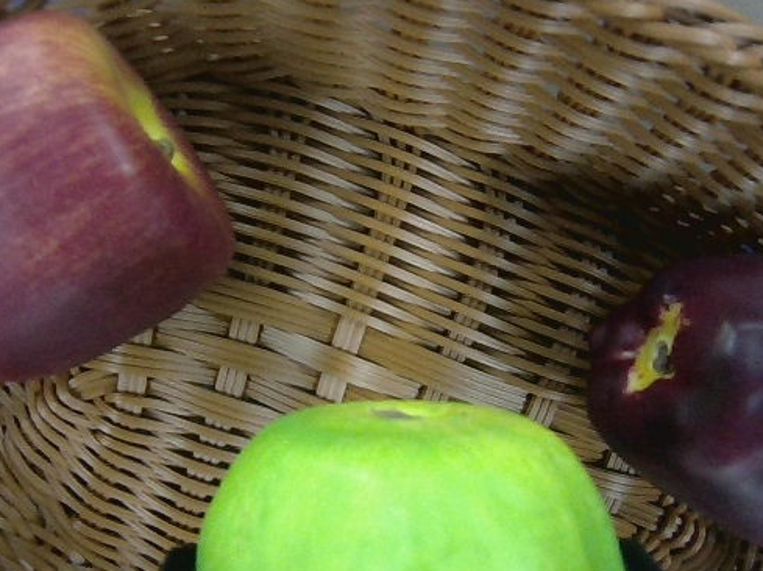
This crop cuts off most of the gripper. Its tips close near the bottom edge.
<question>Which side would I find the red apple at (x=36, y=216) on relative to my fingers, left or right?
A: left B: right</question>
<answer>A</answer>
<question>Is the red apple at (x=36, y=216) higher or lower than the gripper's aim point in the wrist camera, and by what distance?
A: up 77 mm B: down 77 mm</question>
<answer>A</answer>
